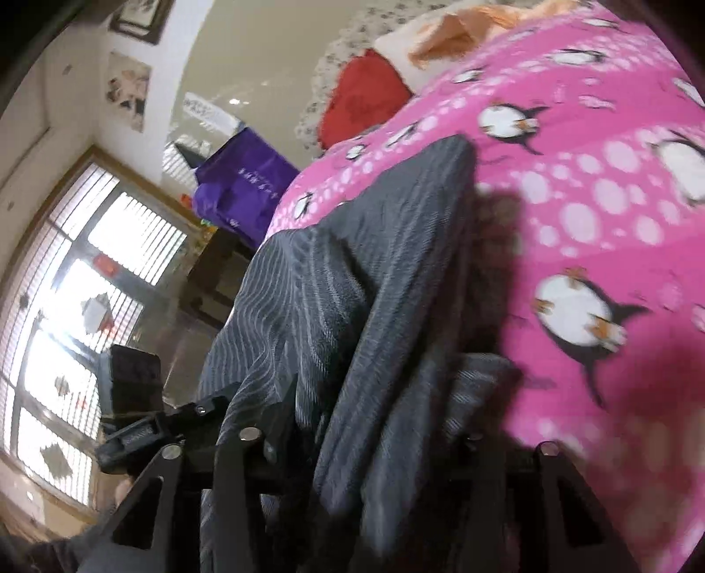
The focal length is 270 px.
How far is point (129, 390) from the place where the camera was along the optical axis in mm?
178

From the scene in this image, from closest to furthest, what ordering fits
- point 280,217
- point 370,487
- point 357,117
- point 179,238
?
1. point 370,487
2. point 280,217
3. point 357,117
4. point 179,238

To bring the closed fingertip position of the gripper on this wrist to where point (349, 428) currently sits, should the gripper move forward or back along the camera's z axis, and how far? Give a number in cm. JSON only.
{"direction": "back", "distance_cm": 5.5}

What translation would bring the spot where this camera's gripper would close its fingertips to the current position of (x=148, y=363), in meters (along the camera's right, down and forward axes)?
(-0.216, 0.017, 0.092)

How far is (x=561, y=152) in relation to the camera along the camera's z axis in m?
0.09

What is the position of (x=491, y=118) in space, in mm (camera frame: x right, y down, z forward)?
(94, -133, 135)

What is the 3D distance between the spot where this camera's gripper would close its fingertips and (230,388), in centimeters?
10.1

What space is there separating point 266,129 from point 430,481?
1.68 m

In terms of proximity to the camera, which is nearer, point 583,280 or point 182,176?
point 583,280

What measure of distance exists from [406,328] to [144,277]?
2671mm

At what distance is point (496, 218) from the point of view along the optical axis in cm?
12.1

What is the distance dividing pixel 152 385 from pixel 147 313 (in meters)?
2.36

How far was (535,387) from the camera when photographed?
0.08m

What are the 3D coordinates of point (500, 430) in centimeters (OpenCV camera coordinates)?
(5.2, 4.2, 8.1)

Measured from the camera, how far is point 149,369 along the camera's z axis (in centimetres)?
21.9

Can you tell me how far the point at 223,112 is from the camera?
46.34 inches

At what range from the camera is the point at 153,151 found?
1.55m

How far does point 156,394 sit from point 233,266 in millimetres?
2440

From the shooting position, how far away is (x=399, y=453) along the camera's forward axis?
2.73 inches

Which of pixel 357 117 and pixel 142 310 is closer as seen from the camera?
pixel 357 117

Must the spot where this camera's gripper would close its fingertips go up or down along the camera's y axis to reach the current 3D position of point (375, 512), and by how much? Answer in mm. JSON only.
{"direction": "down", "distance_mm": 22}

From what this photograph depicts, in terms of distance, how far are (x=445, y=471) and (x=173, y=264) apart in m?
2.70

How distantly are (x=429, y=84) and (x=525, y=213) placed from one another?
0.34m

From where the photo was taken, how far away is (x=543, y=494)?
0.05m

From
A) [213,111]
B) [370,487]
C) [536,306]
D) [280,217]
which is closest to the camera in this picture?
[370,487]

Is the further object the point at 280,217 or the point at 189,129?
the point at 189,129

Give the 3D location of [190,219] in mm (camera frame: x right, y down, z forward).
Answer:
(-1592, -894, 2201)
